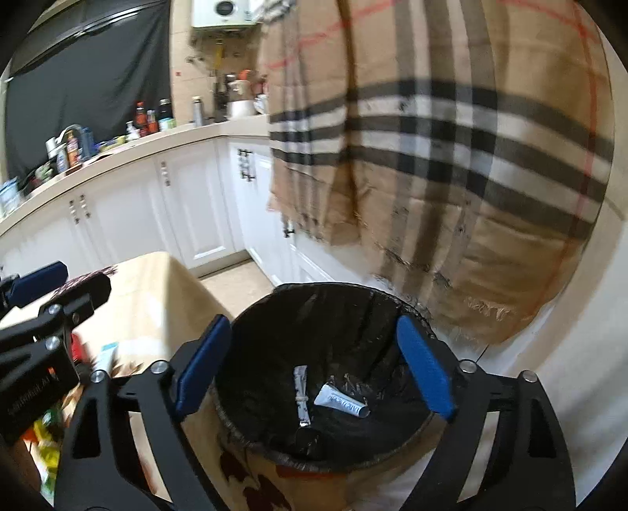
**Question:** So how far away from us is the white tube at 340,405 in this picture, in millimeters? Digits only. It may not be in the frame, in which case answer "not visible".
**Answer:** 350

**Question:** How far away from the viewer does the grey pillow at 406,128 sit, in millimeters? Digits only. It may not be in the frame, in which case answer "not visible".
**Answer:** not visible

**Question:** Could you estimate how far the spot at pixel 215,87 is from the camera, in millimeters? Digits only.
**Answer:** 1078

